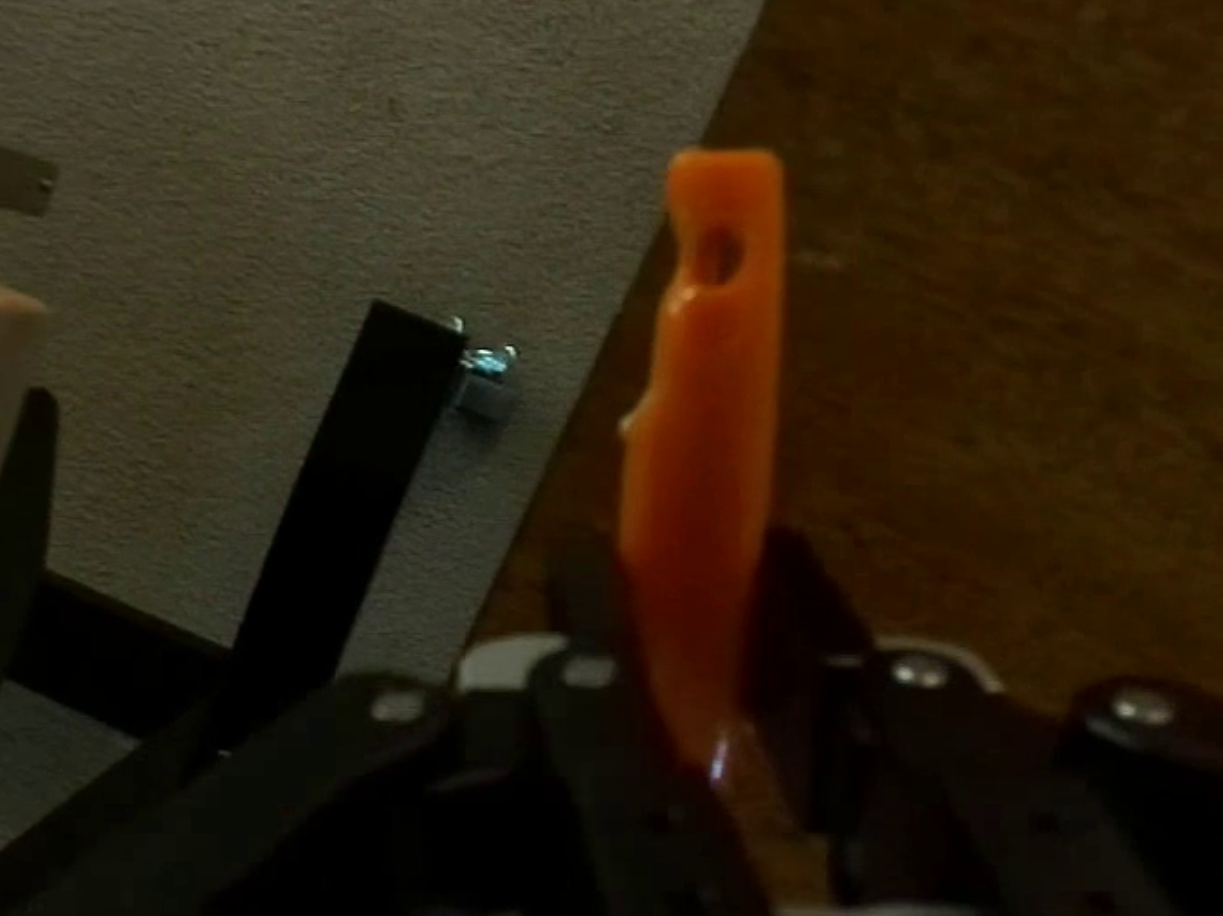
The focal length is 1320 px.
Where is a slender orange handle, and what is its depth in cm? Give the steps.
Pixel: (698, 430)
Edge pixels: (624, 458), (772, 467)
Span in the image = √((772 − 624)² + (467 − 458)²) = 148 px
True span ≈ 1.7 cm
Depth = focal length × true span ÷ span in the image = 1320 × 1.7 ÷ 148 = 15.2 cm
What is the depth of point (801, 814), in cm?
14.5
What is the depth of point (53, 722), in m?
1.008
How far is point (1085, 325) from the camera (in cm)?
20.5
